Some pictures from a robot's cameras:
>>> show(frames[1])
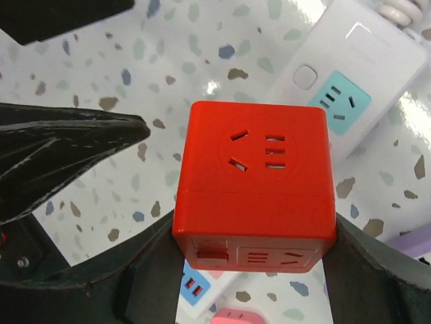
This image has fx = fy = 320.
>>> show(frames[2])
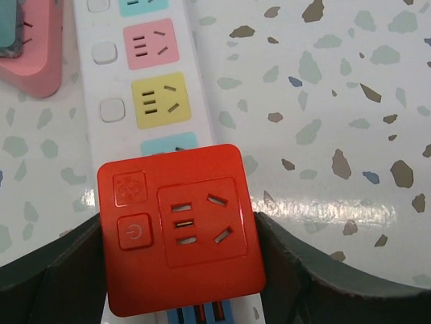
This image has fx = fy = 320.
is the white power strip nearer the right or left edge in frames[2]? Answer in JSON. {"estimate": "left"}
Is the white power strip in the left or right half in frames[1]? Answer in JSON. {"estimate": "right"}
